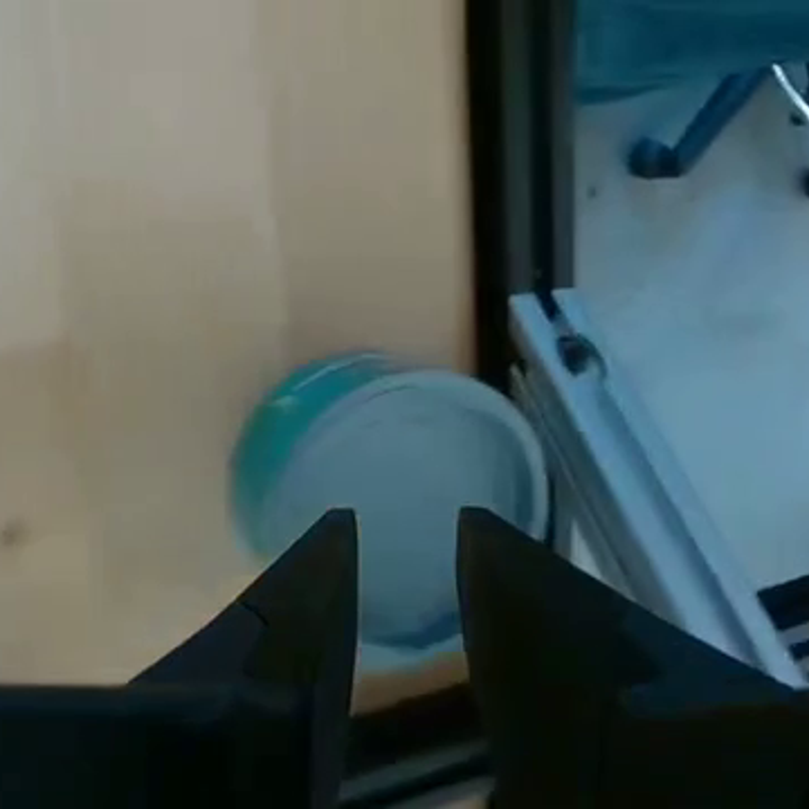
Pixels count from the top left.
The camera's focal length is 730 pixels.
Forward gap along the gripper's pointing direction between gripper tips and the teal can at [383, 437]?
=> approximately 4.3 centimeters
